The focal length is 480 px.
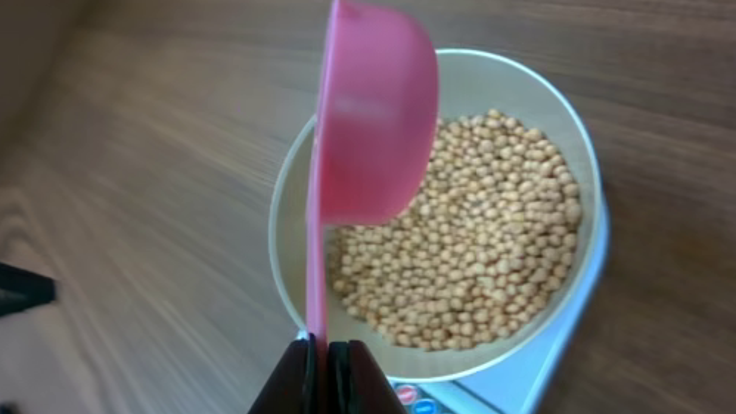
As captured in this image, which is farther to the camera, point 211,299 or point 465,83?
point 211,299

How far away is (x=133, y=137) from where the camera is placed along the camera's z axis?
559 mm

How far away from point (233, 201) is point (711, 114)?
35.9 centimetres

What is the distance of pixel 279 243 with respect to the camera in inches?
10.60

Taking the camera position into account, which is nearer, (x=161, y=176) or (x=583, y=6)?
(x=583, y=6)

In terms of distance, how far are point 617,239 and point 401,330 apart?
0.133m

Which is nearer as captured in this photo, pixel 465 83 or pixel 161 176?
pixel 465 83

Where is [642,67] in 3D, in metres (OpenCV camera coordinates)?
(0.168, -0.087, 0.303)

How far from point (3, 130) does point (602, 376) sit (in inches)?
34.78

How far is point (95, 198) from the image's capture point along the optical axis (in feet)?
1.831

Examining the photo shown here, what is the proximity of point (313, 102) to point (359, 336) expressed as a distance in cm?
23.9

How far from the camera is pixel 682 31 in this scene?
0.298 metres

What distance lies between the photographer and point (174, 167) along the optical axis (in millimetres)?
499

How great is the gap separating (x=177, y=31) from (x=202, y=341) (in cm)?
39.7

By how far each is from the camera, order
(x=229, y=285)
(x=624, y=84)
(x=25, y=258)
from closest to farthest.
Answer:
(x=624, y=84)
(x=229, y=285)
(x=25, y=258)

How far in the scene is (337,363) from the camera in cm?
8.4

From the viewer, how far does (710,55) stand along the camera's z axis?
0.287 m

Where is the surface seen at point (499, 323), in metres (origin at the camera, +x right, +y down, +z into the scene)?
(0.064, 0.057, 0.244)

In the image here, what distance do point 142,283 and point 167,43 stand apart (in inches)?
12.33

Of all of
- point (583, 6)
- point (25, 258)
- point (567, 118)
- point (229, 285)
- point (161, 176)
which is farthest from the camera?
point (25, 258)

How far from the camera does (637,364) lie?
260 millimetres

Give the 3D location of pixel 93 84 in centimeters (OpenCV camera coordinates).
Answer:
(-39.7, -17.7, 65.3)

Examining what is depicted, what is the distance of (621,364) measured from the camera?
26.3 centimetres
